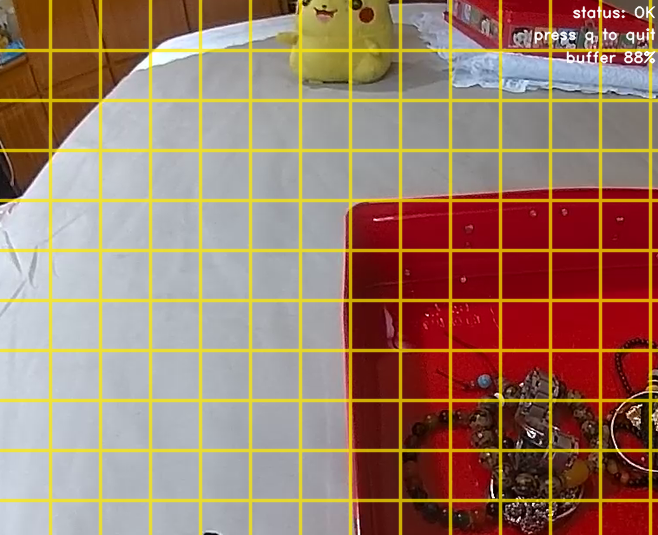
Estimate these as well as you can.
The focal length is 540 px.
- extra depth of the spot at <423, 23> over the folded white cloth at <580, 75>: 22.1 centimeters
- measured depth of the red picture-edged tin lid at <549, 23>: 60.8 centimeters
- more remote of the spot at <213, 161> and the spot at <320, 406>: the spot at <213, 161>
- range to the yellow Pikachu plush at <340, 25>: 58.5 centimeters
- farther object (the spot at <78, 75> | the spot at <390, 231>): the spot at <78, 75>
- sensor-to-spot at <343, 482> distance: 25.0 centimeters
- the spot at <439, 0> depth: 242.0 centimeters
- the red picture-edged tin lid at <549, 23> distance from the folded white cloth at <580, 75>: 8.6 centimeters
